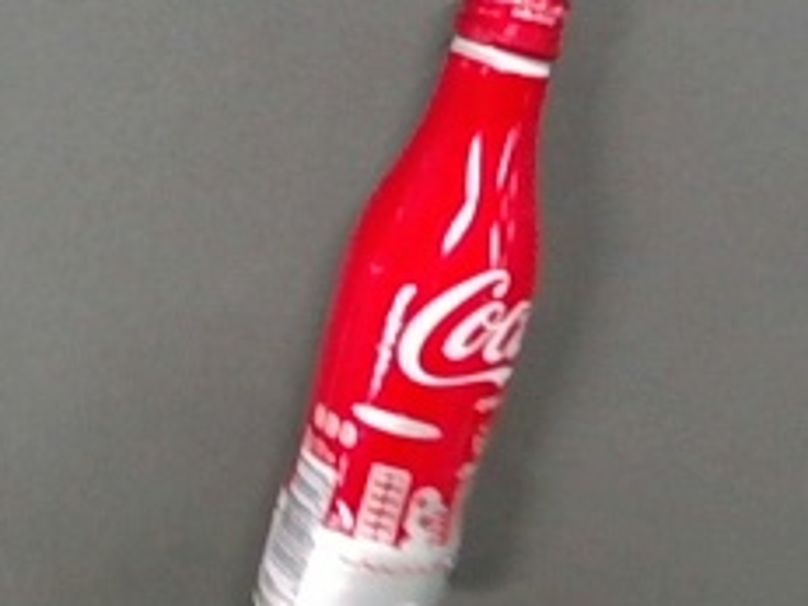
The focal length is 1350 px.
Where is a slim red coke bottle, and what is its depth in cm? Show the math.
Location: (438, 267)
Edges: (338, 295), (520, 347)
Span in the image = sqrt((520 - 338)^2 + (347 - 295)^2) = 189 px
Real span: about 4.7 cm
Distance from the camera = focal length * real span / span in the image = 1350 * 4.7 / 189 = 33.6 cm
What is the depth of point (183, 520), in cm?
39.7
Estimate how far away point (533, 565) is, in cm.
40.2
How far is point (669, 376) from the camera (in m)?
0.390
